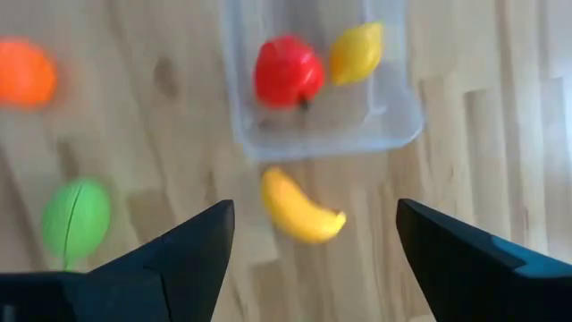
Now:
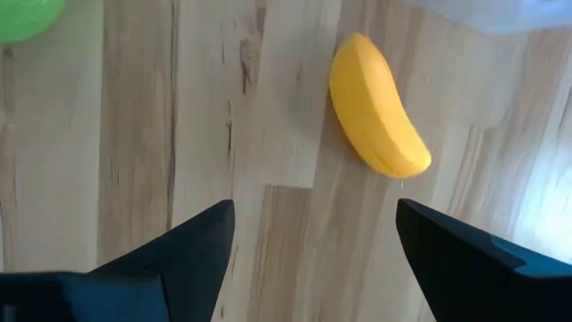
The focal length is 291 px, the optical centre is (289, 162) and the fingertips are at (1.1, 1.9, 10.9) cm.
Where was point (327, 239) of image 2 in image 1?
[300, 287]
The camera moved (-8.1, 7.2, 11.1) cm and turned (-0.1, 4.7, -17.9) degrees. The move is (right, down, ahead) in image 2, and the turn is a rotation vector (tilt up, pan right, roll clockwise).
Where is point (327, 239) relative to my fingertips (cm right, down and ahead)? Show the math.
Match in image 1: (300, 287)
Lens distortion: small
Corrected for the turn = (300, 287) rotated by (0.1, -4.7, 17.9) degrees = (237, 281)
Disparity in x = 237 - 327 = -90 px
Pixels from centre = 237 - 289 = -52 px
Depth = (focal length · move right - pixels from centre · move ahead) / disparity = (291 · (-8.1) - (-52) · 11.1) / (-90) = (-2357.1 - (-577.2)) / (-90) = -1779.9 / (-90) = 19.8 cm
Right of the camera = (x - centre x) · depth / focal length = (327 - 289) · 19.8 / 291 = 2.6 cm
Down from the camera = (y - centre y) · depth / focal length = (239 - 162) · 19.8 / 291 = 5.2 cm
Offset = (right, down, depth) - fingertips = (2.6, 5.2, 19.8) - (1.1, 1.9, 10.9) = (1.5, 3.3, 8.9) cm
Between the fingers? no
